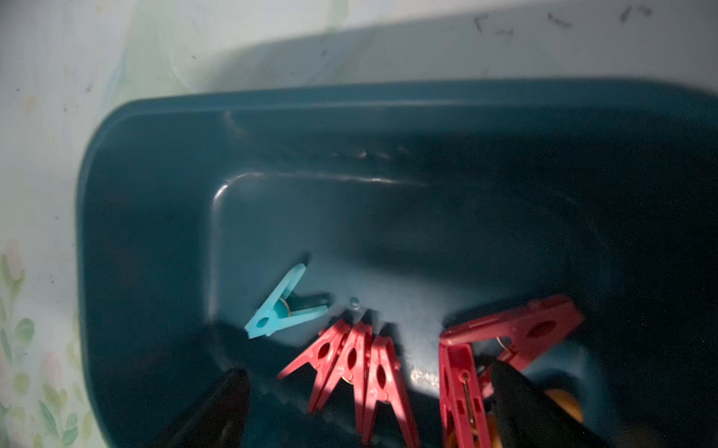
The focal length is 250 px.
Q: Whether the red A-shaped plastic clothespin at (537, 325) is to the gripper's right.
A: yes
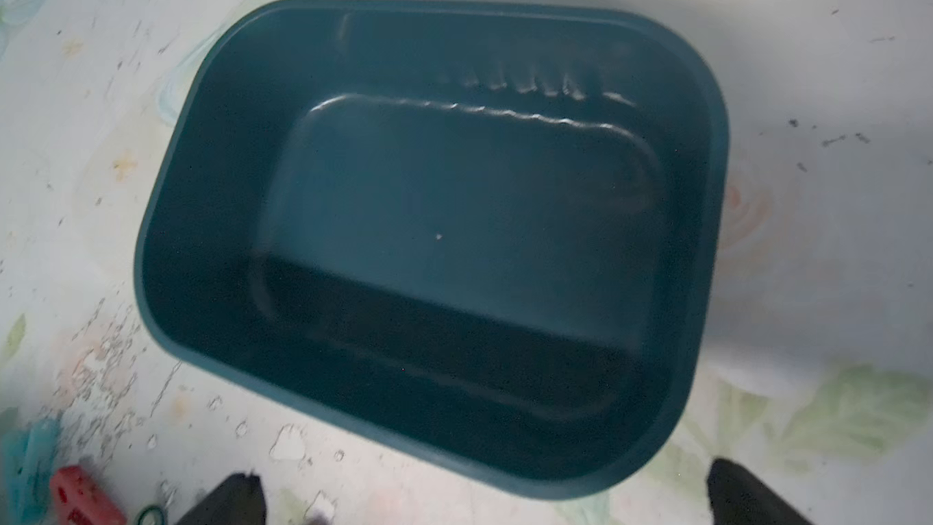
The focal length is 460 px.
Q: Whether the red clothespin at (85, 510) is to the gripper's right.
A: no
